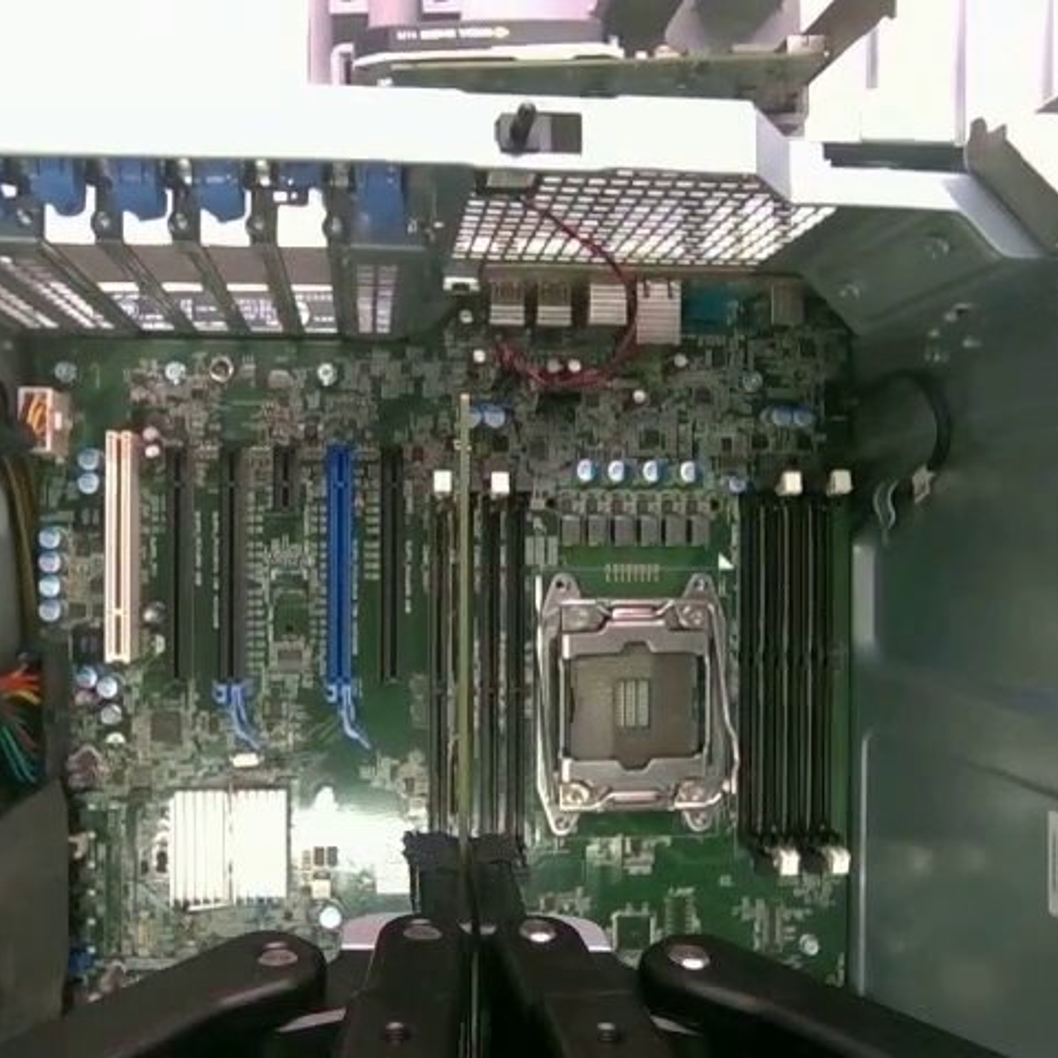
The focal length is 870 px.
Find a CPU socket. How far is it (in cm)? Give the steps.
Position in the image: (633, 732)
Edges: (632, 600), (639, 809)
Apparent size = sqrt((639 - 632)^2 + (809 - 600)^2) = 209 px
Actual size ≈ 8.3 cm
Depth = focal length * actual size / apparent size = 870 * 8.3 / 209 = 34.6 cm
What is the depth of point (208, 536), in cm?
33.8
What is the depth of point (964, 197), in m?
0.22
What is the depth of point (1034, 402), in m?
0.26
